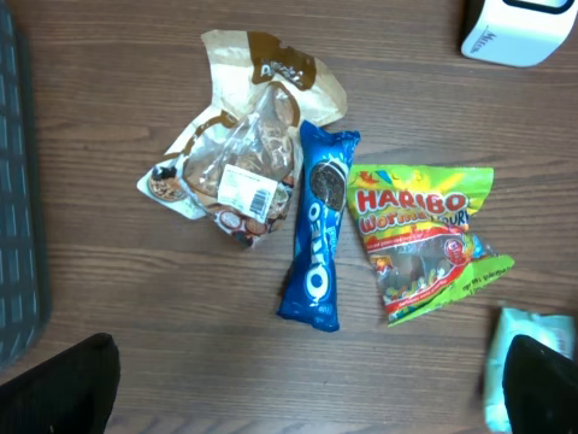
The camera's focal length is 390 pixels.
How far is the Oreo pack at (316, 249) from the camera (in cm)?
37.2
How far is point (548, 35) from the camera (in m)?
0.368
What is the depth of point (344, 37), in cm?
41.7
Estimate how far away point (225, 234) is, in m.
0.396
